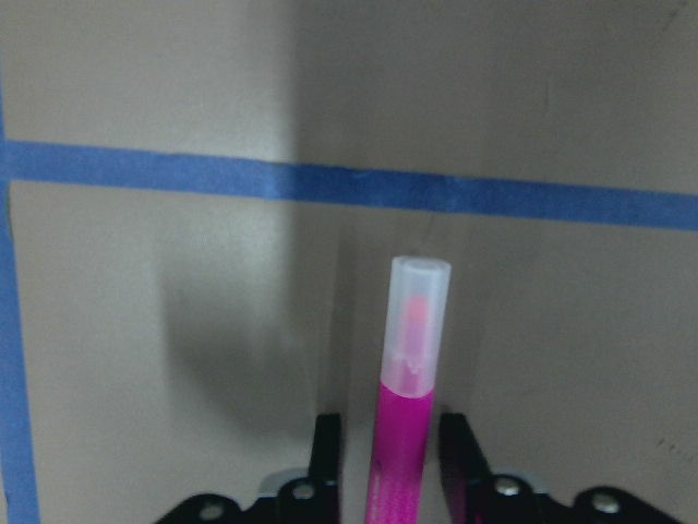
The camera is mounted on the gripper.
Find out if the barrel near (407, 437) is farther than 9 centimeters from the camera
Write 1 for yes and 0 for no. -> 1
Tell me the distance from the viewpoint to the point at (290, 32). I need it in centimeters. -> 12.9 centimeters from the camera.
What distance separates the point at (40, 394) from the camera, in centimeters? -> Looks like 15.3 centimeters.
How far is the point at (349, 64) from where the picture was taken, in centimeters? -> Roughly 13.1 centimeters.
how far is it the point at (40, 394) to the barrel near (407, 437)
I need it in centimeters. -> ~11.1 centimeters
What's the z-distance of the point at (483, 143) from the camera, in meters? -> Roughly 0.137 meters from the viewpoint.
